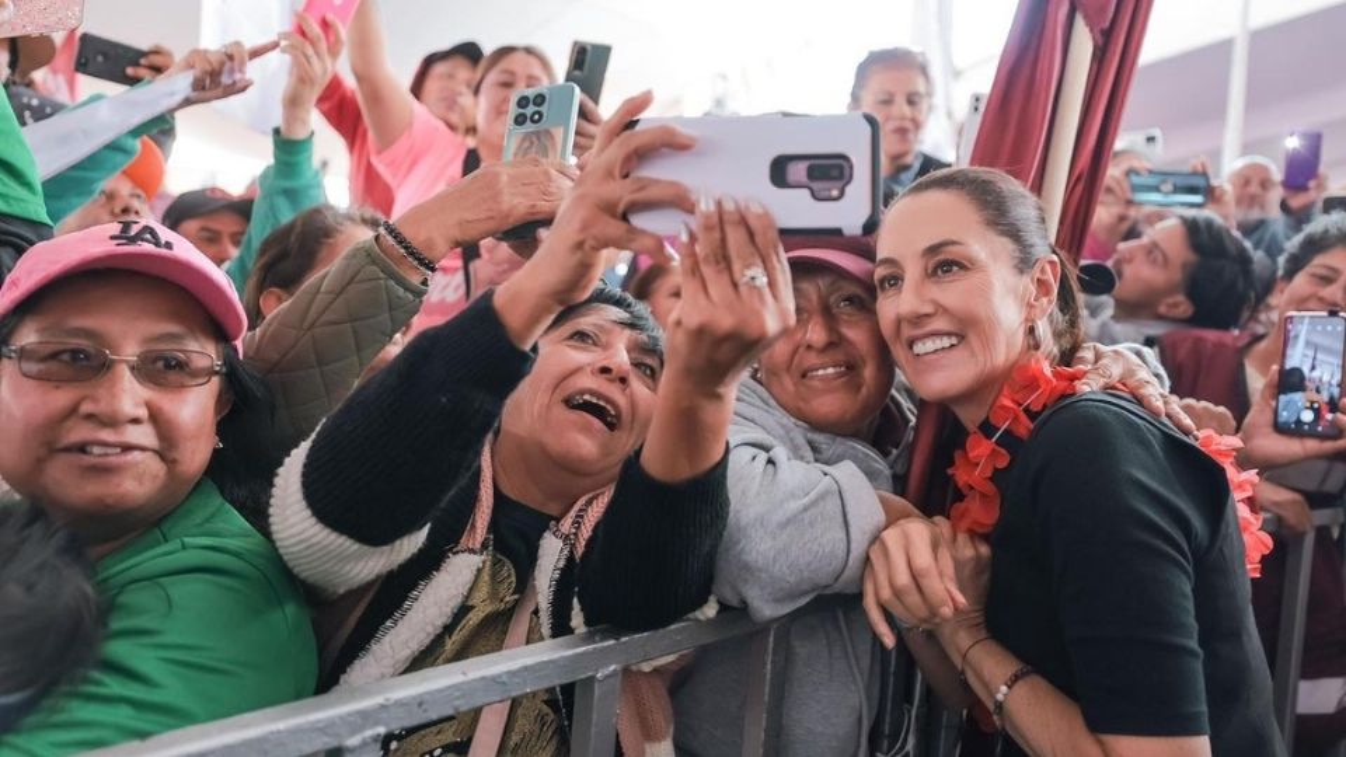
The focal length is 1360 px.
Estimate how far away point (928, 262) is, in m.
1.234
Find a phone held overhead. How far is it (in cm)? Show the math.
Pixel: (774, 170)
Edge pixels: (637, 167), (878, 173)
Size in the image = sqrt((878 - 637)**2 + (173 - 167)**2) = 241 px
True size ~ 17.0 cm
Depth = focal length * true size / size in the image = 1360 * 17.0 / 241 = 95.9 cm
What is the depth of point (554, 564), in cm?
116.0
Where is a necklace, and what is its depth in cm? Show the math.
Pixel: (1017, 422)
Edge pixels: (969, 433), (1252, 492)
Size in the image = sqrt((1252 - 969)**2 + (492 - 433)**2) = 289 px
True size ~ 26.3 cm
Depth = focal length * true size / size in the image = 1360 * 26.3 / 289 = 123.8 cm
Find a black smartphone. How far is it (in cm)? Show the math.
Pixel: (1170, 188)
Edge pixels: (1132, 187), (1209, 191)
Size in the image = sqrt((1209 - 1132)**2 + (191 - 187)**2) = 77 px
True size ~ 15.1 cm
Depth = focal length * true size / size in the image = 1360 * 15.1 / 77 = 266.7 cm
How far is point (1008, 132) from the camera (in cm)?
143.7
